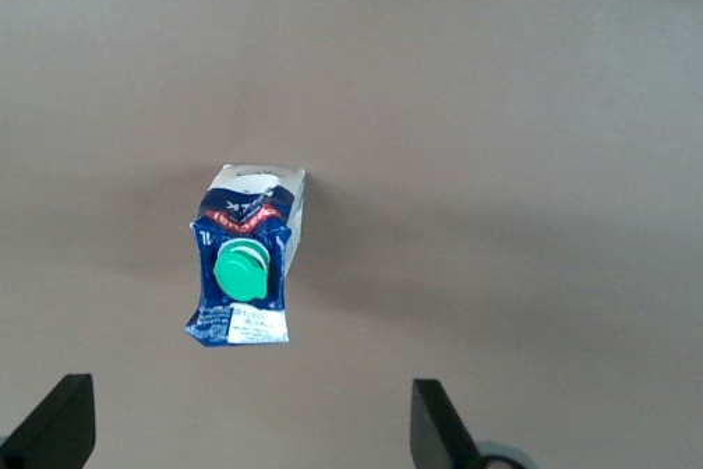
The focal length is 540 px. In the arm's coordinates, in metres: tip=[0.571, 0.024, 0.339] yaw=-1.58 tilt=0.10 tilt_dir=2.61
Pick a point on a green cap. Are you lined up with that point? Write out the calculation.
Green cap: pixel (242, 263)
Where the gripper would land: (285, 243)
Gap right in the image ≈ -0.023 m
Gap up in the image ≈ -0.005 m
Image right, in the arm's axes = (cos(yaw), sin(yaw)) = (cos(-1.58), sin(-1.58)) = (-0.009, -1.000)
Image up, in the arm's axes = (-sin(yaw), cos(yaw)) = (1.000, -0.009)
Move = gap right × image right + gap up × image up = -0.023 × (-0.009, -1.000) + (-0.005) × (1.000, -0.009) = (-0.005, 0.023) m
Goal = tip + move = (0.571, 0.024) + (-0.005, 0.023) = (0.566, 0.047) m
Length of the move = √((-0.005)² + 0.023²) = 0.024 m
Lined up (within 0.02 m)? 0.024 ≥ 0.02, so no
